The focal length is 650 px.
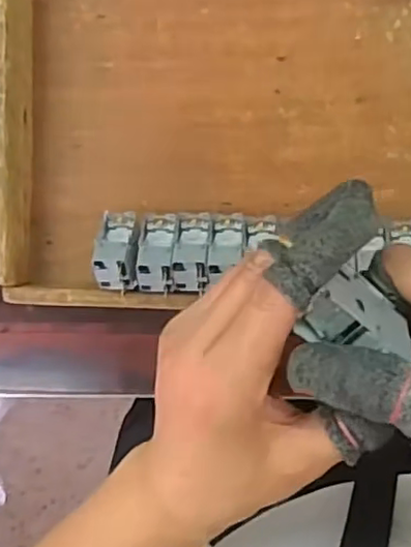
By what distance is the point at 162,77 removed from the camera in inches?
18.34

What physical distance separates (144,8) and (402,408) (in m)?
0.350

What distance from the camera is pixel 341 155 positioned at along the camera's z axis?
453 mm

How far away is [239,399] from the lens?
24.6 centimetres

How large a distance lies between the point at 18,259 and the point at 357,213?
0.984ft

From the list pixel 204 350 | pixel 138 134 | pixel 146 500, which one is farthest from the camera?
pixel 138 134

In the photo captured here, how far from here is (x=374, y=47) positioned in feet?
1.457

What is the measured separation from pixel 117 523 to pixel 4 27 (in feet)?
1.071

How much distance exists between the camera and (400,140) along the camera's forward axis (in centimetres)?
44.7

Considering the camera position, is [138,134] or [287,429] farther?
[138,134]

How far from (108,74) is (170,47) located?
0.049m

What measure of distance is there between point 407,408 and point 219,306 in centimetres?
8.1

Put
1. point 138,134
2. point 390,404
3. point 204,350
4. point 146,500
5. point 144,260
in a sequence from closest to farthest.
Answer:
point 390,404, point 204,350, point 146,500, point 144,260, point 138,134

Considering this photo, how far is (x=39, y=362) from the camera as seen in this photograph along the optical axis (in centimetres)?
50.9

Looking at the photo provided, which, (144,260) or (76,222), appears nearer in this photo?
(144,260)

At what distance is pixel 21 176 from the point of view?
47.4 cm

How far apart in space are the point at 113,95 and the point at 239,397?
29.4 cm

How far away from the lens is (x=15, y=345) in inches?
20.09

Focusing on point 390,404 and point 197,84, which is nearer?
point 390,404

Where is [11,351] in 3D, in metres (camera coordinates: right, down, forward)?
(-0.144, 0.058, 0.510)

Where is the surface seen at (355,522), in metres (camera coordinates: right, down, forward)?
(0.082, 0.135, 0.351)

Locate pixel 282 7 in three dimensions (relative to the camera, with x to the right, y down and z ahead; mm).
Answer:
(54, -185, 447)

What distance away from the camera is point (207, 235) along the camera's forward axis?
44.6 centimetres
